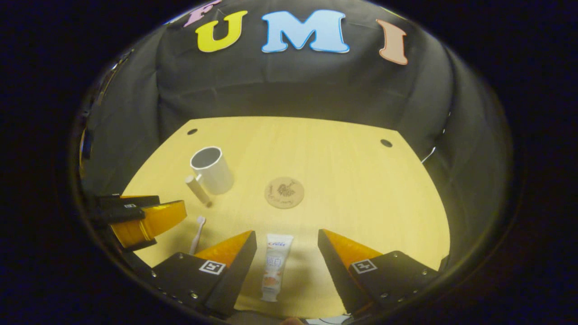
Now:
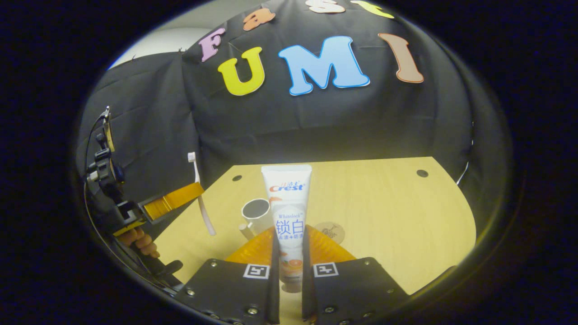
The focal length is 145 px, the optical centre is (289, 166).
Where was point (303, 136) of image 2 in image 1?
[266, 92]
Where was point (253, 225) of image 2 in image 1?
[202, 177]
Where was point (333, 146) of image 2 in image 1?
[296, 103]
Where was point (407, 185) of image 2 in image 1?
[371, 152]
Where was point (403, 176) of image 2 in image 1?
[366, 142]
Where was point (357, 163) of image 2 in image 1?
[319, 124]
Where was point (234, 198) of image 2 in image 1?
[187, 152]
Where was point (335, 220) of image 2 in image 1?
[293, 176]
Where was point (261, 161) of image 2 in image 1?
[219, 114]
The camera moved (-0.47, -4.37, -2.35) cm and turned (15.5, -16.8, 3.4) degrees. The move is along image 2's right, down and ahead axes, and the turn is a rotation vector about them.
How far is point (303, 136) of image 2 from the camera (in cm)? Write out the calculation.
In image 1: (266, 92)
Lens distortion: too large to triangulate
Depth ≈ 61.4 cm
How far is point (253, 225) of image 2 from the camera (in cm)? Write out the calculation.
In image 1: (202, 177)
Lens distortion: too large to triangulate
Depth ≈ 30.9 cm
